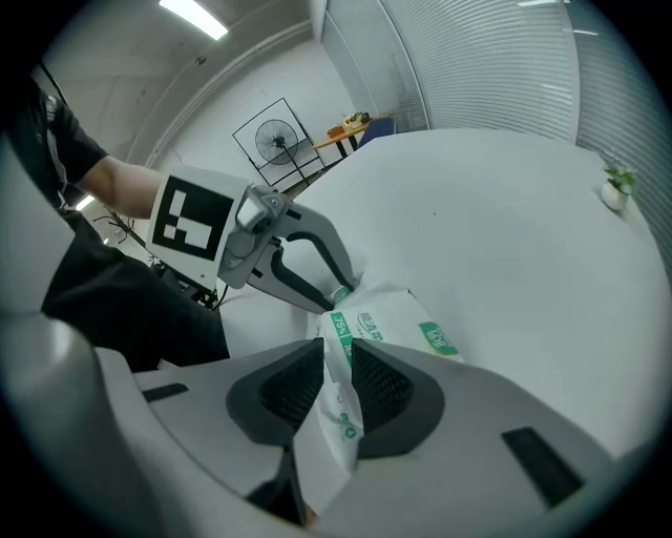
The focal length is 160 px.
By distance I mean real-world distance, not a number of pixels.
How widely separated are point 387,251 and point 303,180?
3.71 m

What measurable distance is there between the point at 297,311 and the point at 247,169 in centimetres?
385.6

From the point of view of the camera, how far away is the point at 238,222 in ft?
0.36

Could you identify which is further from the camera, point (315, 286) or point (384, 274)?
point (315, 286)

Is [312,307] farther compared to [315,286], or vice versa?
[315,286]

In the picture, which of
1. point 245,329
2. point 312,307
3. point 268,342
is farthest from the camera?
point 245,329

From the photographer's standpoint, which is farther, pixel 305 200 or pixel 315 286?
pixel 305 200

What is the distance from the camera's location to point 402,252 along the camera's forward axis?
213 millimetres

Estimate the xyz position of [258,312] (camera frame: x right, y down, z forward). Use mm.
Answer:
(-153, 91, 280)

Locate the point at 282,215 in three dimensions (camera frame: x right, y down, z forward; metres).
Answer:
(-0.053, -0.047, 0.142)

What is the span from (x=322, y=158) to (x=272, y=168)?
3.660 feet

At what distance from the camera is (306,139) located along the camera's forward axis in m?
2.74

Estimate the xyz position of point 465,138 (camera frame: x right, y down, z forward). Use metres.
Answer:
(0.418, -0.419, 0.352)

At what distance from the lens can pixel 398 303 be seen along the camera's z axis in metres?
0.14

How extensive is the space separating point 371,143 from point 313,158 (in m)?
2.98

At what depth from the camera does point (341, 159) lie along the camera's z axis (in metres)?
3.25

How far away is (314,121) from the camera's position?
2545 mm

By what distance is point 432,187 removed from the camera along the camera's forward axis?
0.27 metres

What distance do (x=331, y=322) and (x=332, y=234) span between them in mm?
88

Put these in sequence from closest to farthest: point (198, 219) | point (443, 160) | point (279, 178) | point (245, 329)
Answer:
point (198, 219)
point (245, 329)
point (443, 160)
point (279, 178)

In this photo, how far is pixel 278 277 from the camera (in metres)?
0.16

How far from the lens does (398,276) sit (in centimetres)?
19.4

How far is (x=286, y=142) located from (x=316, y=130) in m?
0.73
